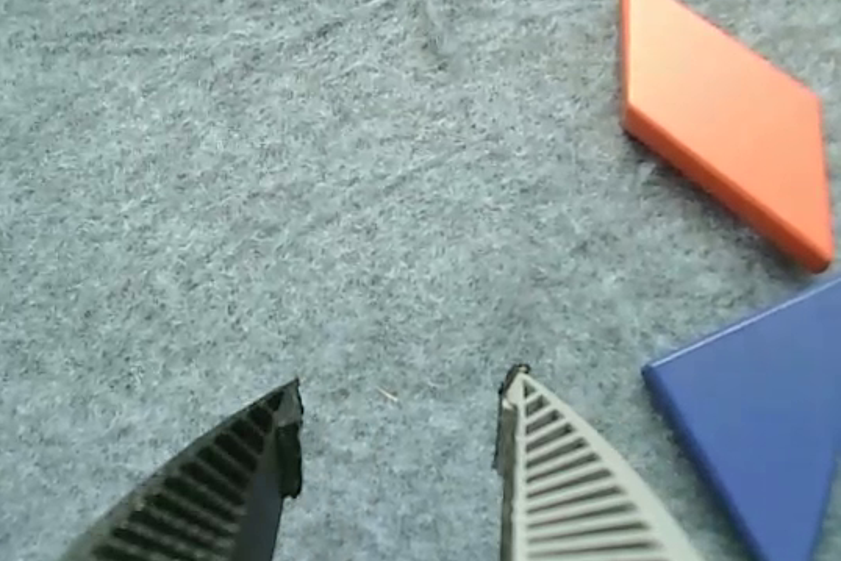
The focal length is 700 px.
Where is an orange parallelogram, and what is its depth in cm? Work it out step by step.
Position in the image: (722, 111)
Opposite edges: (682, 174), (768, 61)
Apparent span = √((768 − 682)² + (174 − 61)²) = 142 px
Actual span ≈ 2.7 cm
Distance from the camera = focal length × actual span ÷ apparent span = 700 × 2.7 ÷ 142 = 13.3 cm
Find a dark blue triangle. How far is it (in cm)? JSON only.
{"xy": [765, 424], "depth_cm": 12.6}
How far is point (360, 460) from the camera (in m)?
0.151
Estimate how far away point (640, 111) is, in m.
0.145
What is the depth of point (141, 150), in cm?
18.6
